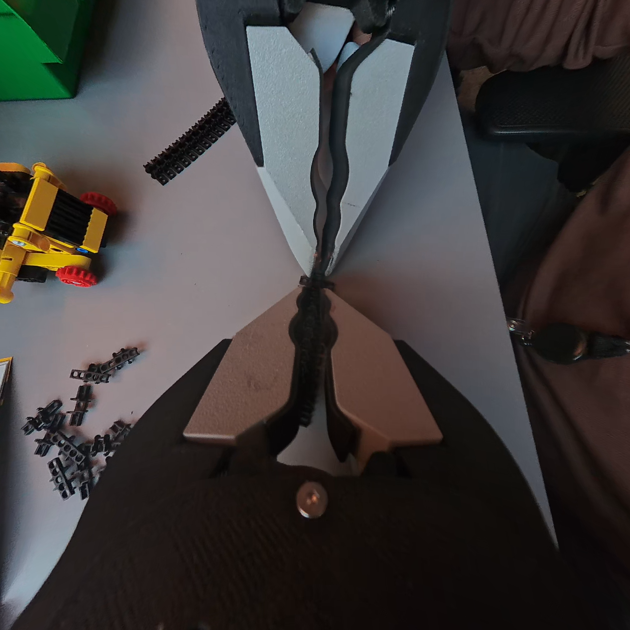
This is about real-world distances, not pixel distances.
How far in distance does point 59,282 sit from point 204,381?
0.157 m

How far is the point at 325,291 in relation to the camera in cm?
12.6

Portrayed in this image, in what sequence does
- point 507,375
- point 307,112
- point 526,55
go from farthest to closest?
1. point 526,55
2. point 507,375
3. point 307,112

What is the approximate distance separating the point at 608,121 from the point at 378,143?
0.935ft

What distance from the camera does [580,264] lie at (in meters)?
0.220

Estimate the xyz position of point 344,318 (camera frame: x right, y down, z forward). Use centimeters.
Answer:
(1.2, 0.1, 10.7)

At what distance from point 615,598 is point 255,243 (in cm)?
40.2

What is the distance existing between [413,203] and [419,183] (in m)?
0.016

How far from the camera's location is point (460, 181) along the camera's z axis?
0.176 m

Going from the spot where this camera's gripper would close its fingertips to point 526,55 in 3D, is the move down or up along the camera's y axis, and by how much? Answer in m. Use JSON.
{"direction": "up", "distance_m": 0.215}

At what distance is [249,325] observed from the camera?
10.3 cm

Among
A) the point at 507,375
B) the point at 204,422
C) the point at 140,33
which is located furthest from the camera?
the point at 140,33

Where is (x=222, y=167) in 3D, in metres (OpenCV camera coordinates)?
(-0.064, -0.102, 0.182)

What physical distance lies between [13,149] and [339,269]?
0.815ft

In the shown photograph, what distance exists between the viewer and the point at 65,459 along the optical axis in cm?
13.7

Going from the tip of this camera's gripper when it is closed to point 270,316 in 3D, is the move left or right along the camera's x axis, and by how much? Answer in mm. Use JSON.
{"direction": "left", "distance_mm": 18}

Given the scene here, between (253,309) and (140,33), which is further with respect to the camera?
(140,33)

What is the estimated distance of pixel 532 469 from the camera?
0.133 m

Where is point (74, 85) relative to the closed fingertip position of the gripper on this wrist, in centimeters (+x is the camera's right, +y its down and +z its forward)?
(-17.9, -15.7, 4.6)

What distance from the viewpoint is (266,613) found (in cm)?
3.8

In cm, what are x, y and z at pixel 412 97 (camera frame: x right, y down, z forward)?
(4.1, -9.0, 11.0)

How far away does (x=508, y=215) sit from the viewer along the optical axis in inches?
11.27

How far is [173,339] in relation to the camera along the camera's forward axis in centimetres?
15.4

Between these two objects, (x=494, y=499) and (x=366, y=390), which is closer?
(x=494, y=499)

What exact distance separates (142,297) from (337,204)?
128mm

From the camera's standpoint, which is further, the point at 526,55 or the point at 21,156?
the point at 526,55

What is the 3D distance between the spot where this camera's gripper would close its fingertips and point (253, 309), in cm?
3.9
